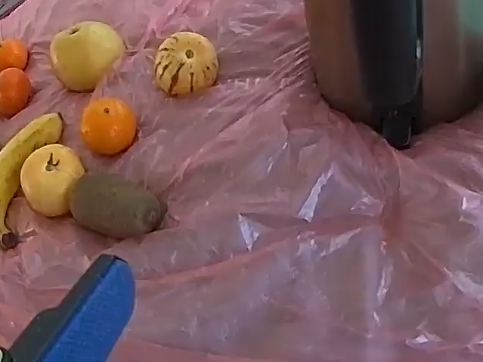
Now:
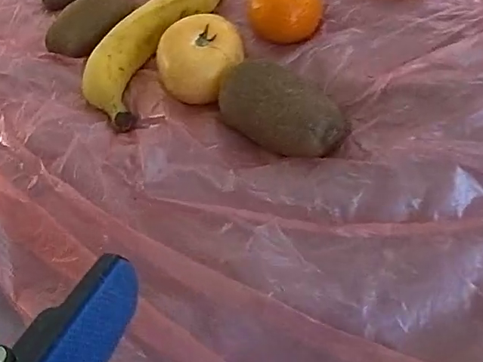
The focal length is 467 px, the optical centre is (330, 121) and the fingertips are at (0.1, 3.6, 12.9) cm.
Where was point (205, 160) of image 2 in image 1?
[68, 255]
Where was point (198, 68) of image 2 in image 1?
[51, 188]
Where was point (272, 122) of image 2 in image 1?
[106, 216]
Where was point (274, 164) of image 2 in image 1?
[115, 246]
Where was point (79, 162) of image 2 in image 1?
out of view
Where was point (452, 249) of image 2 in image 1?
[246, 275]
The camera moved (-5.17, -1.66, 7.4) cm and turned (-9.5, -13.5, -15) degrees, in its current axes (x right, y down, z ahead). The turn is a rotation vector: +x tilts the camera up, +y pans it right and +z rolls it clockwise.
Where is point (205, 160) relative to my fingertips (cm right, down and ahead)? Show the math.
Same point in image 1: (68, 255)
Lens distortion: too large to triangulate
Depth by eye ≈ 21.6 cm
Right of the camera ≈ -5.9 cm
Down from the camera ≈ 1.9 cm
Offset = (right, down, depth) - fingertips = (-5.9, 1.9, 21.6) - (0.1, 3.6, 12.9) = (-6.0, -1.7, 8.7) cm
Is that point where the fingertips would close? no
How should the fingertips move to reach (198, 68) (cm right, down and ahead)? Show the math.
Same point in image 1: (51, 188)
Lens distortion: too large to triangulate
Depth by eye ≈ 24.5 cm
Right of the camera ≈ -7.2 cm
Down from the camera ≈ -2.9 cm
Offset = (right, down, depth) - fingertips = (-7.2, -2.9, 24.5) - (0.1, 3.6, 12.9) = (-7.3, -6.5, 11.6) cm
Is that point where the fingertips would close? no
